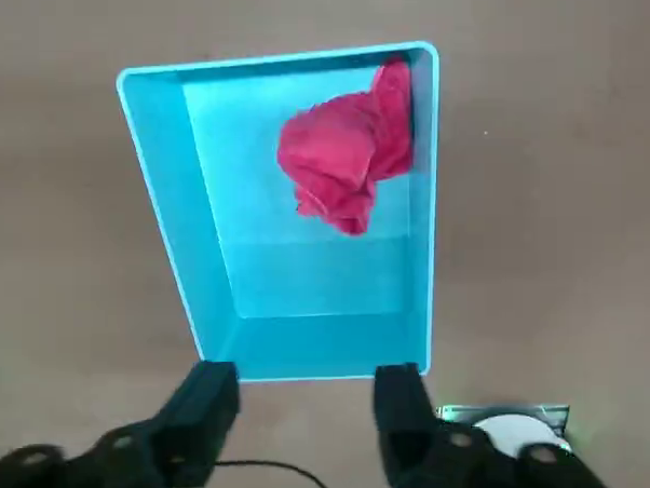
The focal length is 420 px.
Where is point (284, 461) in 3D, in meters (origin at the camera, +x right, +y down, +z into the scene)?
(-0.066, 0.357, 0.681)

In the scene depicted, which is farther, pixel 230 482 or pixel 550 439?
pixel 230 482

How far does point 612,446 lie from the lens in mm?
619

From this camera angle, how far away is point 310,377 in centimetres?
45.1

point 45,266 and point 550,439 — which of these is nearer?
point 45,266

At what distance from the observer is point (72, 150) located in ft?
1.489

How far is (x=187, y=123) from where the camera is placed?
0.426 metres

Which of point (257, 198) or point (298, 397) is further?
point (298, 397)

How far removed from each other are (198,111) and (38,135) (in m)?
0.178

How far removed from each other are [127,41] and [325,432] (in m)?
0.572

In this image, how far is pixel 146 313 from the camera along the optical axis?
0.553 meters

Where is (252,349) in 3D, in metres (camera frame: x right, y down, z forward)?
(-0.087, 0.126, 0.500)

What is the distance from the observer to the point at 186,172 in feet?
1.384

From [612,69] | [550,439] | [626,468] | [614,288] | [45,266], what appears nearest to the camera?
[612,69]

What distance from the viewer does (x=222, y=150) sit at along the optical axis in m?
0.443

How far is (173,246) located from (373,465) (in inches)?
19.86

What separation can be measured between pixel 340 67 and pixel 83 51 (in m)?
0.249

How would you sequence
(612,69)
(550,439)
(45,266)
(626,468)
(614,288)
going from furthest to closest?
(626,468) → (550,439) → (45,266) → (614,288) → (612,69)

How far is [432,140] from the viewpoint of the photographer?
12.79 inches

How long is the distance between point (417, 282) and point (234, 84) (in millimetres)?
273

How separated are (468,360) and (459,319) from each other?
7.2 centimetres

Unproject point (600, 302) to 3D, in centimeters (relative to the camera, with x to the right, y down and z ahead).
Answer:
(34.0, 7.3, 50.1)

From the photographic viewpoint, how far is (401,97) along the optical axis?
0.392 meters
